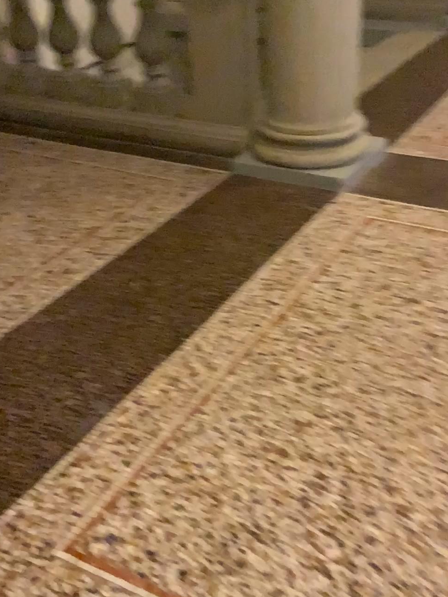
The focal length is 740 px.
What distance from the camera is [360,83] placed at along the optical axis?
4.38m

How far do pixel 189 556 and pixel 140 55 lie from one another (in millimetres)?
2694

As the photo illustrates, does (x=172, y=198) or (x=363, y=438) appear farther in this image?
(x=172, y=198)

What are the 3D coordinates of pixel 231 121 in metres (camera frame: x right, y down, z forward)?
(0.03, -0.81, 3.43)

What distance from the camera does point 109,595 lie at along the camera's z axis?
147cm

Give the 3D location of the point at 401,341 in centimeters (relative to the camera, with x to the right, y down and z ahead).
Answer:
(52, 12, 215)

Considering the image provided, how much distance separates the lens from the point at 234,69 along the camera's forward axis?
329 centimetres

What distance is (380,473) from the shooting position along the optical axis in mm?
1705

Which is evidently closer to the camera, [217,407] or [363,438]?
[363,438]

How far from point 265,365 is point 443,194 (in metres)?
1.38

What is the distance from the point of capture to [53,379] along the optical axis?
2095mm

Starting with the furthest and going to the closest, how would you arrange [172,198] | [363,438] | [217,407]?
[172,198] → [217,407] → [363,438]

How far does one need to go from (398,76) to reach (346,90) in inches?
72.0

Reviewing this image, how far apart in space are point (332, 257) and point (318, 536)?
1.25 metres

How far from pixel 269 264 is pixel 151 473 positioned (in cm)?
105

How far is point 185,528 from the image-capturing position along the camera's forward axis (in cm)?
160

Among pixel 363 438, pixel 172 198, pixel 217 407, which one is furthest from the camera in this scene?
pixel 172 198

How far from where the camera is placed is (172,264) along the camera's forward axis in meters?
2.64

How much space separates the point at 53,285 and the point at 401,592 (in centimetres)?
159

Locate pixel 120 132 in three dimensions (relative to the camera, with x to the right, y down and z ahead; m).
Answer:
(-0.53, -0.84, 3.79)

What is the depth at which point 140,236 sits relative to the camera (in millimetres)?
2852

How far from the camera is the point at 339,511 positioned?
5.28 ft
